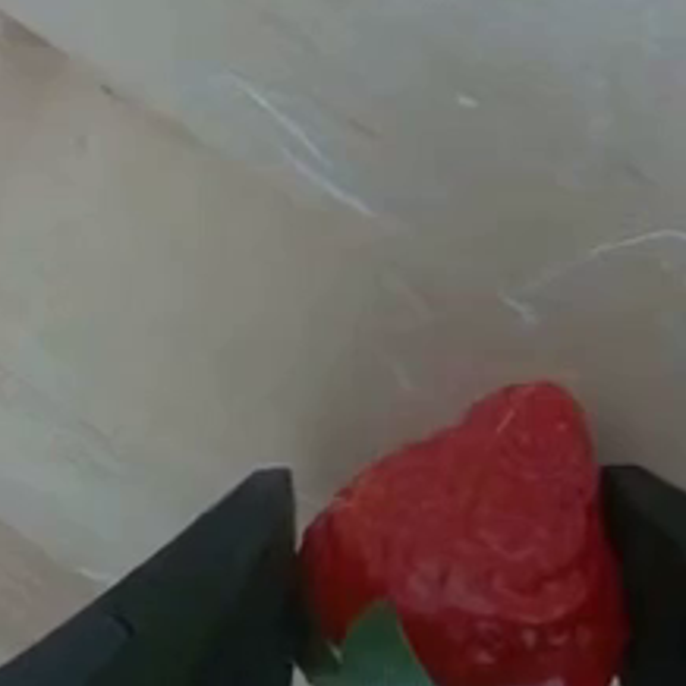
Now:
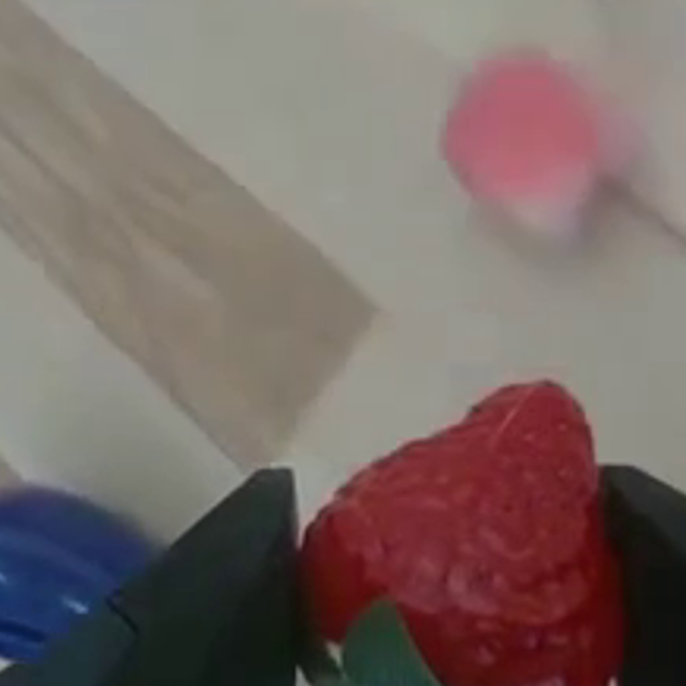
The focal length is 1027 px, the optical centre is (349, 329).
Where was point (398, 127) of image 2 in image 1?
out of view
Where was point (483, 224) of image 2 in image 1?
out of view
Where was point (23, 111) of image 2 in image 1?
out of view
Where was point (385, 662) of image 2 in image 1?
moved
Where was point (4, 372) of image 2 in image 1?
out of view
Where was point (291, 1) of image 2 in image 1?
out of view
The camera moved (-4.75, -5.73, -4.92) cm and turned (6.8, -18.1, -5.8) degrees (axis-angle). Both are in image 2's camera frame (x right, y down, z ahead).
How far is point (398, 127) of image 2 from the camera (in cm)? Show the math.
In image 1: out of view, so can't triangulate
Depth by eye ≈ 19.2 cm
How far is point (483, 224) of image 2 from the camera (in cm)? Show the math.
In image 1: out of view, so can't triangulate
Depth by eye ≈ 18.4 cm
